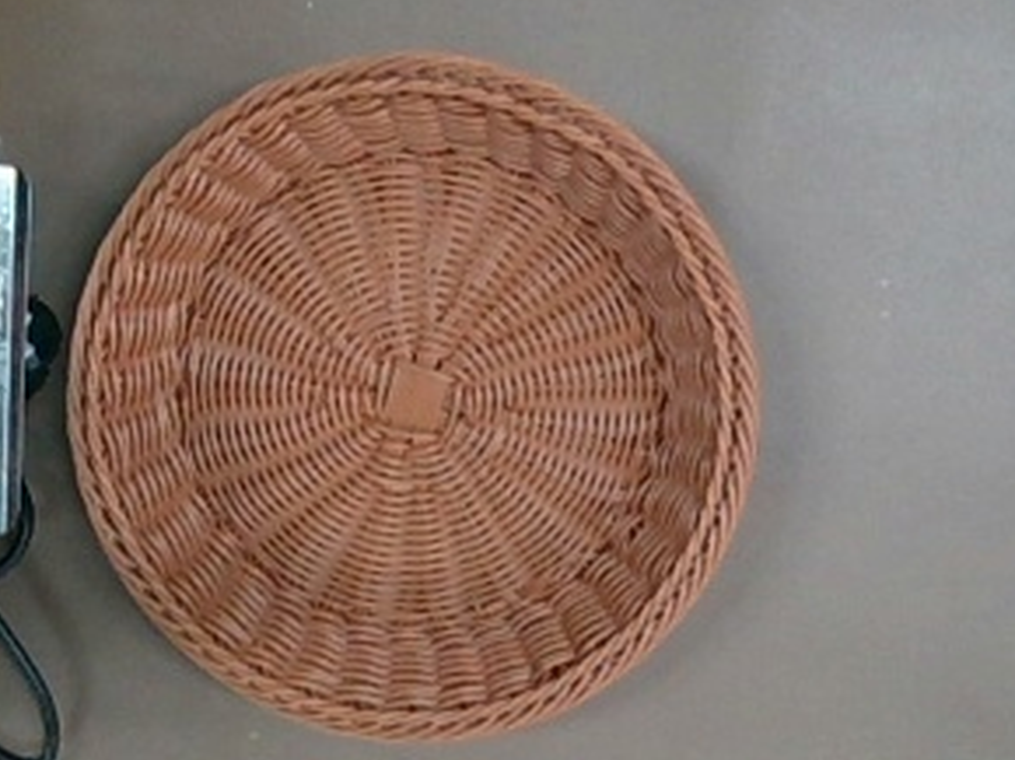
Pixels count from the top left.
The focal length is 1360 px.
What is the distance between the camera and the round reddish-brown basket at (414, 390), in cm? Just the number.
60.9
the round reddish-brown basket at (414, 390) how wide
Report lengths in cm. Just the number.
29.0
